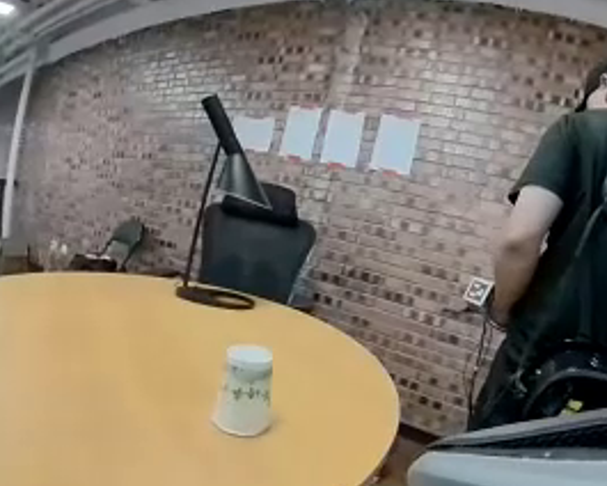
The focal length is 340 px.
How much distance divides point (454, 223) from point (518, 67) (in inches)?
34.98

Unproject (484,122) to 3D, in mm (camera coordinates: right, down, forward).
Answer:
(871, -634, 1604)

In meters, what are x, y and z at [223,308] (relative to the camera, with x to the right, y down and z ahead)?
(-0.205, 0.160, 0.860)

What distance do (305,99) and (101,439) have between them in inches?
80.83

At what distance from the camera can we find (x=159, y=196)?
2.56 m

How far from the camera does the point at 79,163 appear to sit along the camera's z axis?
311.3 cm

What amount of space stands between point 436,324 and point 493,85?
49.39 inches

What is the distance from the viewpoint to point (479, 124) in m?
1.61

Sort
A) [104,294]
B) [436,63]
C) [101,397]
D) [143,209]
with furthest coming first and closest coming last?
[143,209], [436,63], [104,294], [101,397]

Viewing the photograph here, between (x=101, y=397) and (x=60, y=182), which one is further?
(x=60, y=182)

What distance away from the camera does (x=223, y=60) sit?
237.3 cm

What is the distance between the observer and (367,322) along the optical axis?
177.2 cm

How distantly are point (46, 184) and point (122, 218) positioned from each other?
1493 mm

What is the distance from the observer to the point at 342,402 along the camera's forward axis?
46.6 cm

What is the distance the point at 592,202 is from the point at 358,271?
1.32 metres

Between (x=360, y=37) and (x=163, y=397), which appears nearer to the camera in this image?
(x=163, y=397)

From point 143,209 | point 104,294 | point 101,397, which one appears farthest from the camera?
point 143,209

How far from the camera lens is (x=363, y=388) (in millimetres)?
527

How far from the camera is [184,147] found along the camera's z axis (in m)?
2.47

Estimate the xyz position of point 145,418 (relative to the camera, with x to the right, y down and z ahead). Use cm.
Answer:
(-18.3, 18.7, 34.0)

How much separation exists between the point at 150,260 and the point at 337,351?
2.24 meters

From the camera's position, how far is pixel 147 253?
2.58m

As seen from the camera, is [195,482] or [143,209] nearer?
[195,482]
